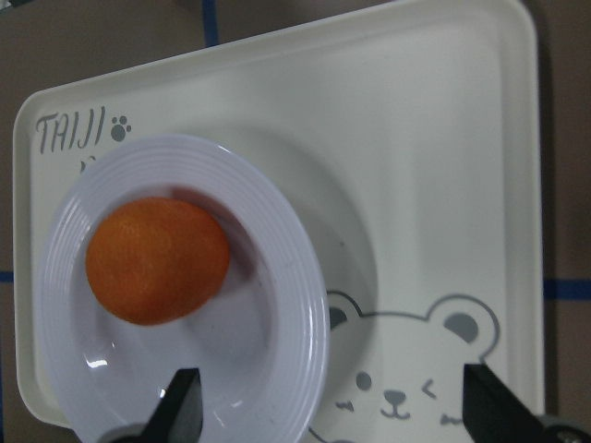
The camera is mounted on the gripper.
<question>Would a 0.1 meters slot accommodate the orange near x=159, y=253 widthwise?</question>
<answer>yep</answer>
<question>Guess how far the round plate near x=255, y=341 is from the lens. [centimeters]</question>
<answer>26.1 centimeters</answer>
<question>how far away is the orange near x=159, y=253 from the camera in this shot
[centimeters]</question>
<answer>21.8 centimeters</answer>
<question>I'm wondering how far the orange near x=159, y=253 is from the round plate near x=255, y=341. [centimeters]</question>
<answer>8.5 centimeters</answer>
